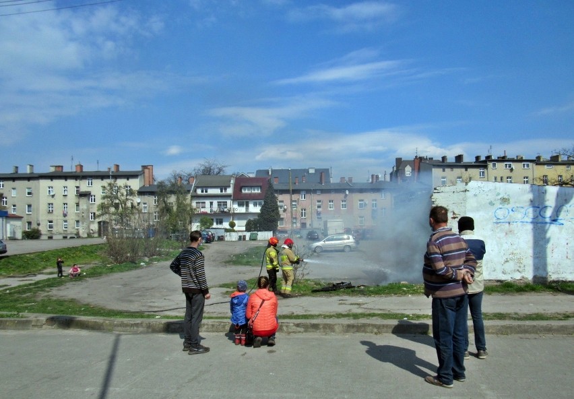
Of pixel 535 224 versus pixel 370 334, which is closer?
pixel 370 334

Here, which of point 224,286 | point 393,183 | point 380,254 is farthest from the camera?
point 393,183

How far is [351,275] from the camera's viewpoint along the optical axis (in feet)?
60.0

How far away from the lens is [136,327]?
26.8 ft

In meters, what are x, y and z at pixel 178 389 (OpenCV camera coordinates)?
(-1.24, 2.17, 5.11)

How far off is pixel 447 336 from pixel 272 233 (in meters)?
63.0

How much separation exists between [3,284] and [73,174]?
68608 mm

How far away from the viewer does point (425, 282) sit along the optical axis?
16.8ft

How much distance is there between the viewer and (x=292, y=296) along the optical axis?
1098cm

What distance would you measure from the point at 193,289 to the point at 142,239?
2042cm

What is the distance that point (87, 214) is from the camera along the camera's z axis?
7856cm

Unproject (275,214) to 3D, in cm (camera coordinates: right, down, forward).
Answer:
(-197, 253, 7494)

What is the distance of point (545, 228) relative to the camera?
36.1 feet

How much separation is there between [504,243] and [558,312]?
305cm

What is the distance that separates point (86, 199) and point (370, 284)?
245 ft

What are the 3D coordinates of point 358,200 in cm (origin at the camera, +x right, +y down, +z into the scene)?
(1237, 17, 7731)

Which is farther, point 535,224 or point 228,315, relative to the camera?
point 535,224

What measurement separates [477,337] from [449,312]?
1406 millimetres

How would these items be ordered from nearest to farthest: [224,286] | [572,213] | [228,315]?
[228,315], [572,213], [224,286]

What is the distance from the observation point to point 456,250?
485cm

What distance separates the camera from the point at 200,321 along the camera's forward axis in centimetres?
666

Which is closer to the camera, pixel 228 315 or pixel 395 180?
pixel 228 315

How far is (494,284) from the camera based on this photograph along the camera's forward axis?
11.0 m
